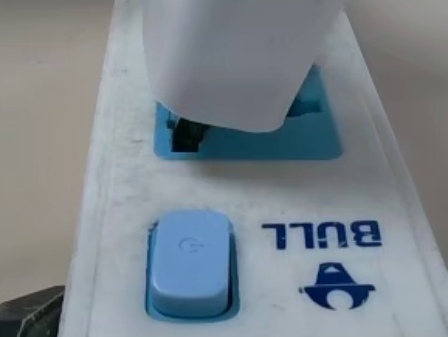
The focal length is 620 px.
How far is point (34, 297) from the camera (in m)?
0.086
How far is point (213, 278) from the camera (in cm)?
7.8
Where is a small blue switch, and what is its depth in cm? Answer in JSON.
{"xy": [191, 239], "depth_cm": 8.3}
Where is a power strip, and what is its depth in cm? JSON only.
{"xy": [264, 320], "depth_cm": 7.8}
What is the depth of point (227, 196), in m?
0.093
